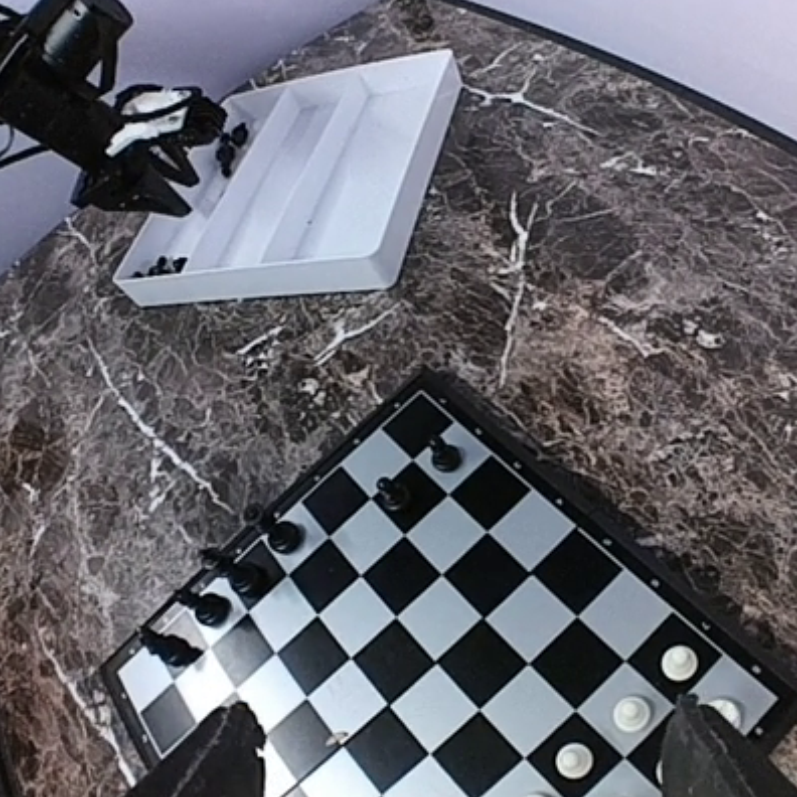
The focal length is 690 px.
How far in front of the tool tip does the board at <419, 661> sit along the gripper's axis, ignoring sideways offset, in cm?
That'd be 16.9 cm.
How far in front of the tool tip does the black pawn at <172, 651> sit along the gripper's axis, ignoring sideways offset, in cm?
That'd be 18.8 cm.
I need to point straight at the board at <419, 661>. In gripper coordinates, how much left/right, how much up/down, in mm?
Shift 21 mm left and 165 mm down.
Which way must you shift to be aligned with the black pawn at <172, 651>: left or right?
Left, judging by the image.
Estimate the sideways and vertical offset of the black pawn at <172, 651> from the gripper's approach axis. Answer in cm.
Go 16.2 cm left and 19.0 cm down.
